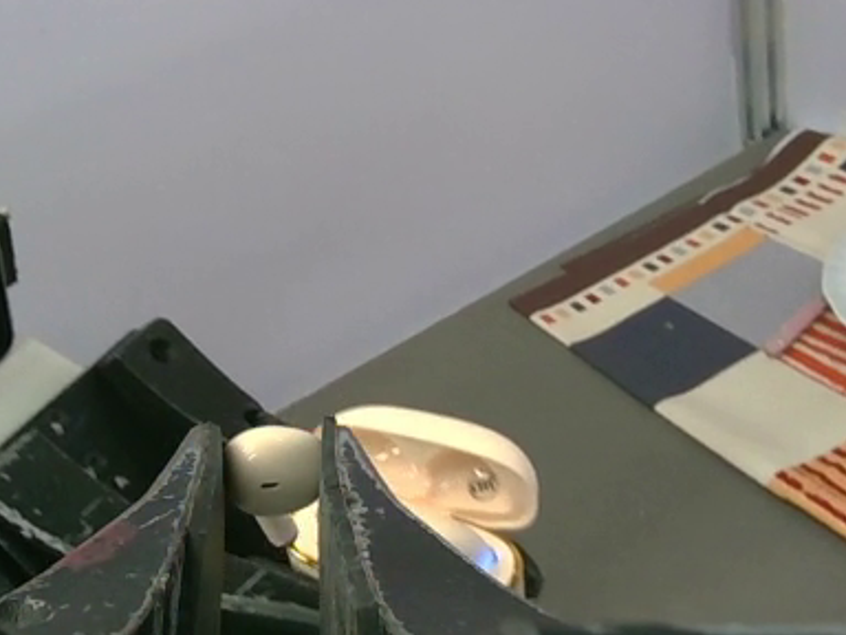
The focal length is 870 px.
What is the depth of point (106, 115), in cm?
60.8
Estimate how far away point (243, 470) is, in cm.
14.2
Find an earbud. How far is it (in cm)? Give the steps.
Position in the image: (272, 459)
Edge pixels: (273, 426), (273, 514)
Size in pixels = 514 - 426 = 88 px
Actual size: about 1.5 cm
Distance from the camera = focal length * actual size / size in pixels = 870 * 1.5 / 88 = 14.8 cm
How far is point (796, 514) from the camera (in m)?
0.472
